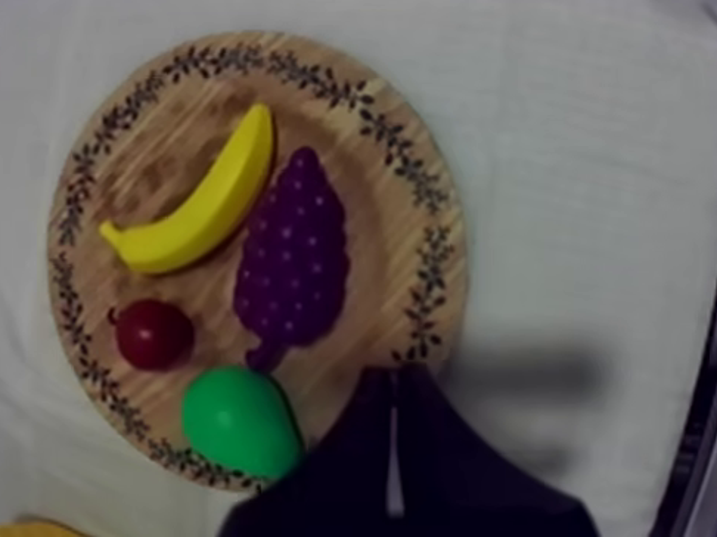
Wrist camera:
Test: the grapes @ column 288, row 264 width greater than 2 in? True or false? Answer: true
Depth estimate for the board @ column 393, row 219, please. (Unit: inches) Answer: 14.3 in
